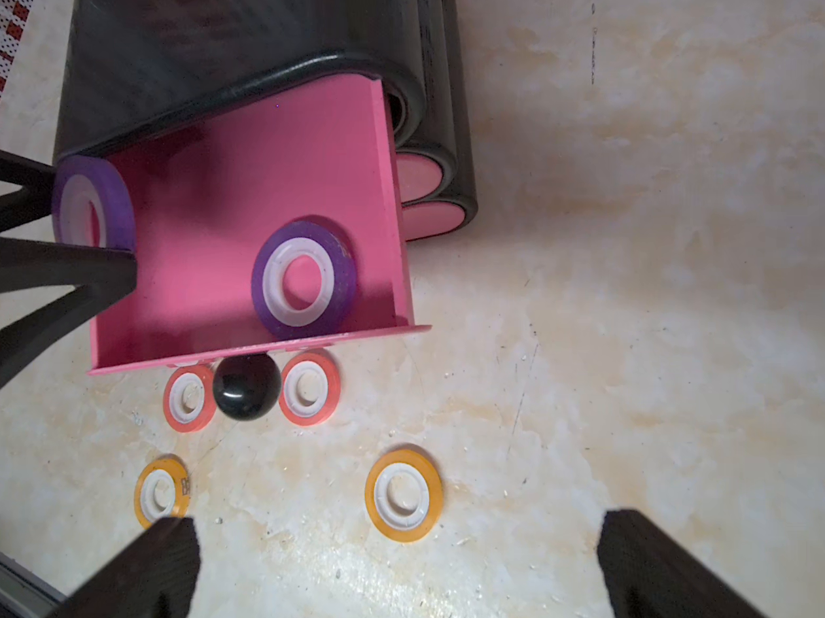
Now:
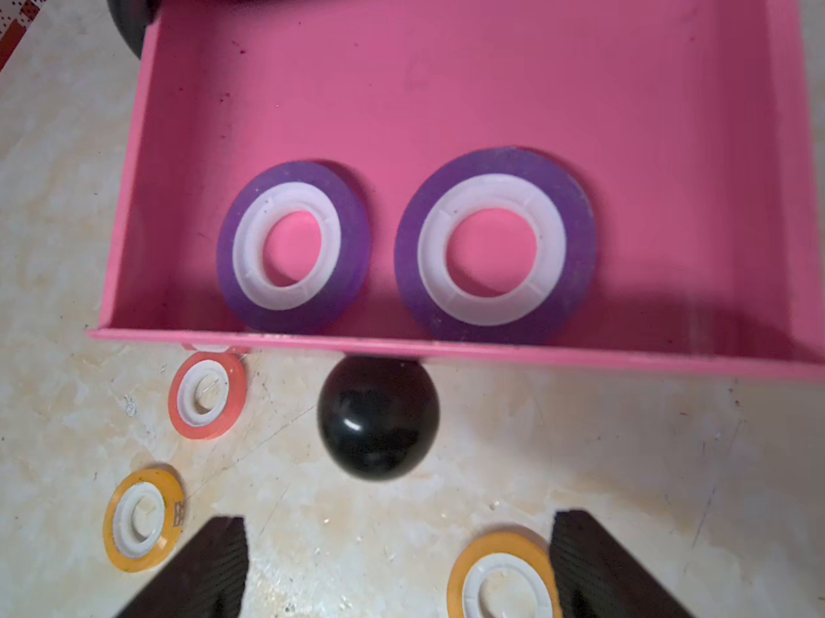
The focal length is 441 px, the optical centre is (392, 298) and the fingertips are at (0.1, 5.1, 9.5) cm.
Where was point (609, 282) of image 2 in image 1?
[364, 288]
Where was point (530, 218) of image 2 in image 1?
[317, 260]
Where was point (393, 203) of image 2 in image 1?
[251, 264]
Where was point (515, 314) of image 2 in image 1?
[314, 317]
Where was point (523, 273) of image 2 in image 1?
[318, 291]
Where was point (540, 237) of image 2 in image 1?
[323, 270]
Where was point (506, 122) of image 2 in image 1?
[300, 203]
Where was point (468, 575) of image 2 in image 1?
[377, 482]
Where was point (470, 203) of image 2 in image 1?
[288, 255]
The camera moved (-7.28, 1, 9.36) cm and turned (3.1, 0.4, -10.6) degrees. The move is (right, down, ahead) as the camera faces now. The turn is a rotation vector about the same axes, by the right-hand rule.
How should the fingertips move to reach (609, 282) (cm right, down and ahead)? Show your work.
Match in image 1: (364, 288)
Lens distortion: small
With the camera's turn undone = (364, 288) rotated by (-3.1, -0.4, 10.6) degrees = (361, 306)
Disparity in x = 361 - 609 = -248 px
Pixels from centre = 361 - 392 = -31 px
Depth = (focal length * move right - pixels from centre * move ahead) / disparity = (441 * (-7.28) - (-31) * 9.36) / (-248) = (-3210.48 - (-290.16)) / (-248) = -2920.32 / (-248) = 11.8 cm
Right of the camera = (x - centre x) * depth / focal length = (609 - 392) * 11.8 / 441 = 5.8 cm
Down from the camera = (y - centre y) * depth / focal length = (282 - 298) * 11.8 / 441 = -0.4 cm
From the fingertips = (right, down, depth) - fingertips = (5.8, -0.4, 11.8) - (0.1, 5.1, 9.5) = (5.7, -5.5, 2.3) cm
Between the fingers? no
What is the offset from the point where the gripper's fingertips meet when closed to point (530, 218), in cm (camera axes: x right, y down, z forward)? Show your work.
Match in image 1: (317, 260)
Lens distortion: small
With the camera's turn undone = (317, 260) rotated by (-3.1, -0.4, 10.6) degrees = (320, 270)
Disparity in x = 320 - 530 = -210 px
Pixels from centre = 320 - 392 = -72 px
Depth = (focal length * move right - pixels from centre * move ahead) / disparity = (441 * (-7.28) - (-72) * 9.36) / (-210) = (-3210.48 - (-673.92)) / (-210) = -2536.56 / (-210) = 12.1 cm
Right of the camera ≈ 3.8 cm
Down from the camera ≈ -2.0 cm
From the fingertips = (right, down, depth) - fingertips = (3.8, -2.0, 12.1) - (0.1, 5.1, 9.5) = (3.7, -7.1, 2.6) cm
Between the fingers? no
